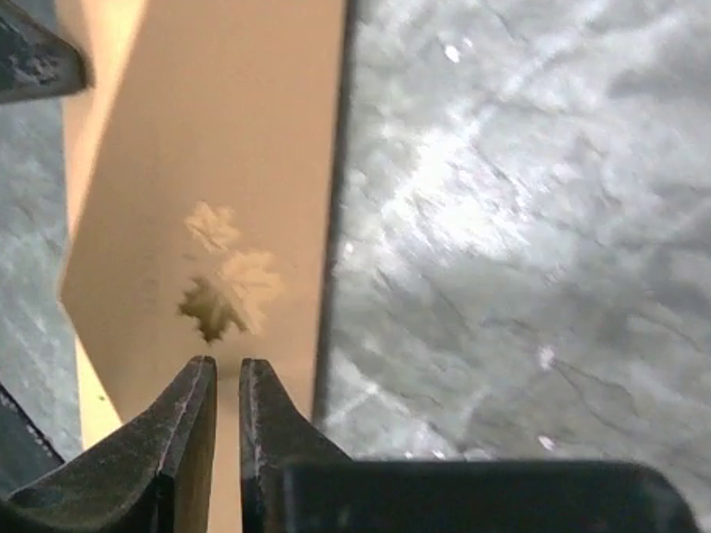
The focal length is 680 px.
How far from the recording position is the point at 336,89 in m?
0.143

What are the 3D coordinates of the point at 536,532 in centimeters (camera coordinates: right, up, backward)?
(0.8, -1.3, -3.3)

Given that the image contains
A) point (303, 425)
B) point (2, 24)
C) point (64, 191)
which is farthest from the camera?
point (64, 191)

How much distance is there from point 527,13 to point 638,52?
0.063ft

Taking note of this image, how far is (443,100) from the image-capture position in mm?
133

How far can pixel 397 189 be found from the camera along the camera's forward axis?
0.469 feet

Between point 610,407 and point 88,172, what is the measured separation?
0.525 ft

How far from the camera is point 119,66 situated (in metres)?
0.183

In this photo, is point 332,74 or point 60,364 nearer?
point 332,74

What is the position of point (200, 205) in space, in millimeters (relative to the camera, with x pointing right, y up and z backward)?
(-40, 16, -170)

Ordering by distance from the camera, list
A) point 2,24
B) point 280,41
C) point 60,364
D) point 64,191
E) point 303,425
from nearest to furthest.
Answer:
point 303,425 → point 280,41 → point 2,24 → point 64,191 → point 60,364

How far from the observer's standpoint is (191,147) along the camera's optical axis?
16.8 cm

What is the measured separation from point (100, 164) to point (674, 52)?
14.3cm

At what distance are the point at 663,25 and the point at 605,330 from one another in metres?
0.050

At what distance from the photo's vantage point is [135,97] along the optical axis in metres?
0.175

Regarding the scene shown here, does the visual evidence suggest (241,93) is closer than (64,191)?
Yes

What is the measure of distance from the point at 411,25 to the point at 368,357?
71 millimetres

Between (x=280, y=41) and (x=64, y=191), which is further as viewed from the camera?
(x=64, y=191)

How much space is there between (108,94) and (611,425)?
0.153 m

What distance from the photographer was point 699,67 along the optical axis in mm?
109

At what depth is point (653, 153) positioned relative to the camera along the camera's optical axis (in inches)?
4.52

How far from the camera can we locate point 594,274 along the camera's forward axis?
124 mm

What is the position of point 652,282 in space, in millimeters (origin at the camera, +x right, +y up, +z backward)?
(48, -3, -119)
